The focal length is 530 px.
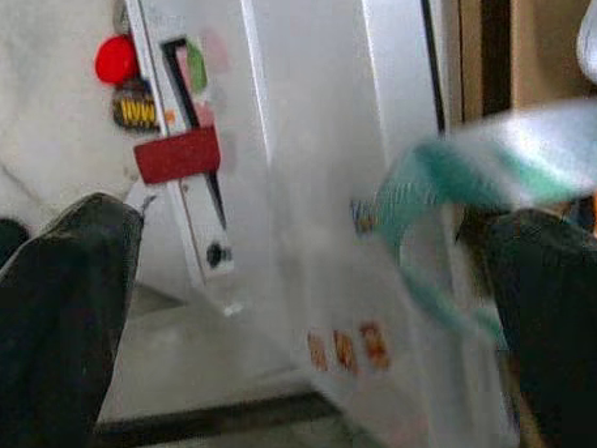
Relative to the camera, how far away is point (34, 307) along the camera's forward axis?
6.2 centimetres

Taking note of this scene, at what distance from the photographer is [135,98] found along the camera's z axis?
0.558 m

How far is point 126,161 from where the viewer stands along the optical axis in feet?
2.041

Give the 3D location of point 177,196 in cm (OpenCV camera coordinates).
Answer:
(-12.6, -2.9, 54.6)

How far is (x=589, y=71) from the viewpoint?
0.102 metres

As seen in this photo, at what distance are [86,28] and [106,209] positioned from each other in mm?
571

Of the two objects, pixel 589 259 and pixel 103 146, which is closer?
pixel 589 259

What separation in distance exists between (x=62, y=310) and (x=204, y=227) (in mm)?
483

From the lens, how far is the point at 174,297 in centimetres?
58.0

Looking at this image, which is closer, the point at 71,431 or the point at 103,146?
the point at 71,431

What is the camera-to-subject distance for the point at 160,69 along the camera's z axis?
1.721 ft

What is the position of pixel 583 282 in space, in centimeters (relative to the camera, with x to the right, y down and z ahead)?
(3.8, 0.8, 7.4)

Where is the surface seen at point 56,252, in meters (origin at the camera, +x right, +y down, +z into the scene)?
(-0.032, 0.004, 0.068)

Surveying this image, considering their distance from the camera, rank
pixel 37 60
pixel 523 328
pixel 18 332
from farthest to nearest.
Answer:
pixel 37 60 → pixel 523 328 → pixel 18 332

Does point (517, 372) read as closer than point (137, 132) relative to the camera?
Yes

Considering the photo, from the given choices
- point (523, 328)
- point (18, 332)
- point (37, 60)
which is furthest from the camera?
point (37, 60)

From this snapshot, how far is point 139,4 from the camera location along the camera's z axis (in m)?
0.514

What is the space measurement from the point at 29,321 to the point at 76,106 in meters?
0.592

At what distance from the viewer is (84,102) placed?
591 mm

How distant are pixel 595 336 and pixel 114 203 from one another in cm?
7.8

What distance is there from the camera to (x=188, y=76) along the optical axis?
1.623 feet

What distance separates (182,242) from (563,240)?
519 millimetres

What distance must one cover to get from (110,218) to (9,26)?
1.911 ft
